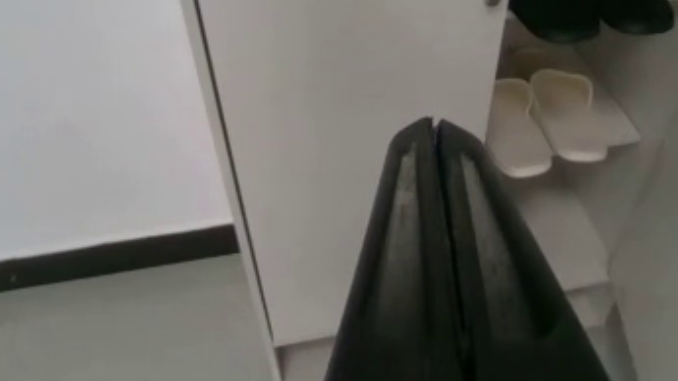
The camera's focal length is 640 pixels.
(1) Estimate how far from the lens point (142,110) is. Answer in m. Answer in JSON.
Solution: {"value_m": 0.861}
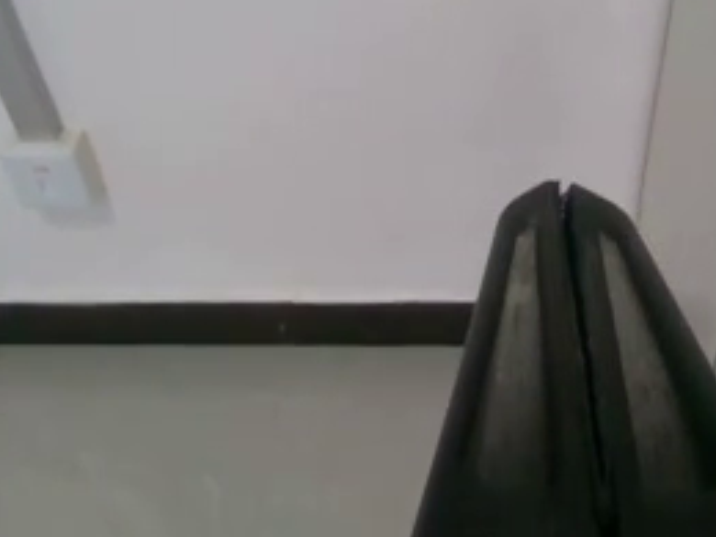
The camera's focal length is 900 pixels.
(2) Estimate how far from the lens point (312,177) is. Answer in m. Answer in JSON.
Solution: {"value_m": 0.878}
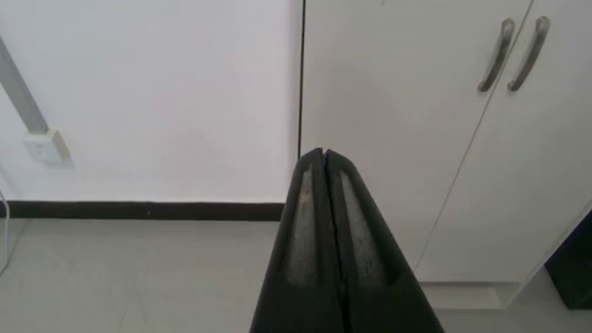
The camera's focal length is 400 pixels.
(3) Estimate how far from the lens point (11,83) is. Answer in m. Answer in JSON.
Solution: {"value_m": 0.789}
